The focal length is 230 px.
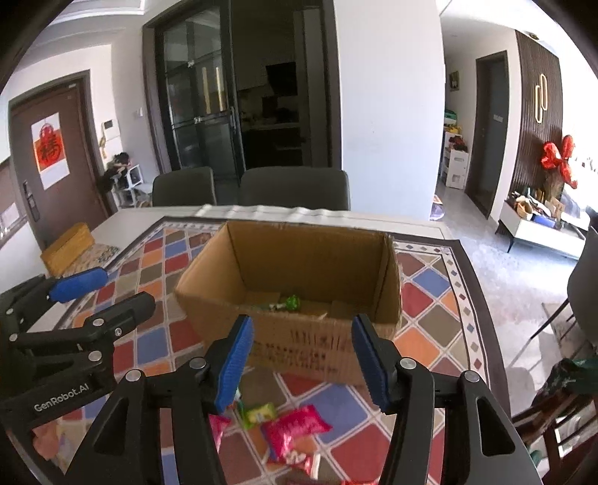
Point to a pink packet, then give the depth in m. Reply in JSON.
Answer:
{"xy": [295, 429], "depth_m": 0.197}

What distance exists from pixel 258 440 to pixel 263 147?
3.559m

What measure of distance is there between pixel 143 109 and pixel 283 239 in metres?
2.055

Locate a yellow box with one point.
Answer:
(67, 246)

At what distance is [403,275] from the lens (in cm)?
42.7

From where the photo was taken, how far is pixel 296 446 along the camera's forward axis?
0.204 m

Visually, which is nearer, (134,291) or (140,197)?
(134,291)

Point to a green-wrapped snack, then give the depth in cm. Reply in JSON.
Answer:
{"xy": [290, 301], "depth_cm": 35.7}

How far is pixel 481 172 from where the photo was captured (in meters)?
2.296

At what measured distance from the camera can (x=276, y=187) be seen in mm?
713

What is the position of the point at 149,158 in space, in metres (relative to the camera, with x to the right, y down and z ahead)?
(-1.356, -0.875, 1.580)

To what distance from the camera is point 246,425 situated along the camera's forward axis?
8.55 inches

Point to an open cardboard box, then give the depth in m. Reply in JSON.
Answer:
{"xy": [299, 336], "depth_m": 0.198}

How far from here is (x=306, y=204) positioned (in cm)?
70.3

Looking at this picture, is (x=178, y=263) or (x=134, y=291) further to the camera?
(x=178, y=263)

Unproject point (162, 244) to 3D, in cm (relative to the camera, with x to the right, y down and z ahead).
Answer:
(-40.5, -3.6, 58.1)

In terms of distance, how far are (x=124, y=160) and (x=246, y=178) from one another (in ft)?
5.831

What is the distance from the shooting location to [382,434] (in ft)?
0.671

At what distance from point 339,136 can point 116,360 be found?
1359 mm

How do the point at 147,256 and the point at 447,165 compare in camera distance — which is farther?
the point at 447,165

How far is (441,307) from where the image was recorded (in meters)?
0.349
